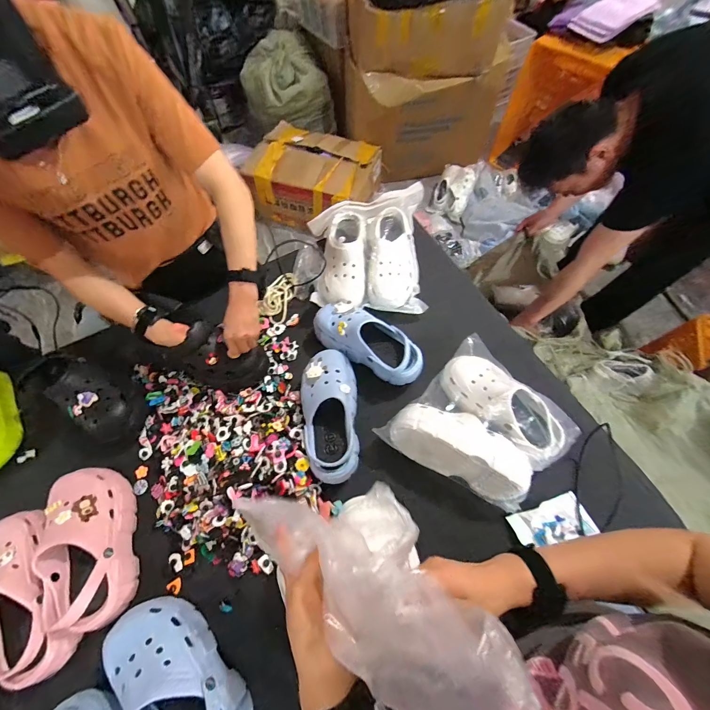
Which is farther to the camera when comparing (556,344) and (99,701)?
(556,344)

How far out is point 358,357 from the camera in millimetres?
694

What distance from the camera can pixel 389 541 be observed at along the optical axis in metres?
0.379

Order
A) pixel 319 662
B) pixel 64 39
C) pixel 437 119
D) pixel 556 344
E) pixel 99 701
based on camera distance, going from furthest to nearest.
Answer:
pixel 437 119
pixel 556 344
pixel 99 701
pixel 64 39
pixel 319 662

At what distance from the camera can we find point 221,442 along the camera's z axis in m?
0.588

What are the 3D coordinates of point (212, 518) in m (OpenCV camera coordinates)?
(-0.252, 0.289, 0.556)

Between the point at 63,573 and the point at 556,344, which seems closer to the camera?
the point at 63,573

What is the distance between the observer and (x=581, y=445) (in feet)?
1.985

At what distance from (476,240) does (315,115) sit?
1350 millimetres

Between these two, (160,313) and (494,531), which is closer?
(494,531)

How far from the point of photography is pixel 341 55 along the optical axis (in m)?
1.844

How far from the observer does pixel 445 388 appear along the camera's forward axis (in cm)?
67.2

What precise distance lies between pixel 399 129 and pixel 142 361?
2126 millimetres

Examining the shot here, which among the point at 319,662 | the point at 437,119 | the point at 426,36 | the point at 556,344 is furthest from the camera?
the point at 437,119

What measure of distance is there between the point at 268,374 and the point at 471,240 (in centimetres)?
143.8

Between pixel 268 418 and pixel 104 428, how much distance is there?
1.065 feet

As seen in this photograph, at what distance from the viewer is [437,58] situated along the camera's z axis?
1.538m

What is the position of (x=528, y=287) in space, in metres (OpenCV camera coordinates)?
(0.684, -0.266, 1.238)

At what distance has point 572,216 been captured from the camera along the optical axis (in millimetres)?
1712

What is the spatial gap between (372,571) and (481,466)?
0.311 meters

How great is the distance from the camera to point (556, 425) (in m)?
0.586

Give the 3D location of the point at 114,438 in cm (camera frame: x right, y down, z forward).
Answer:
(-48.7, 16.9, 63.7)

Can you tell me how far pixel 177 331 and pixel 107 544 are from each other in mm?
394
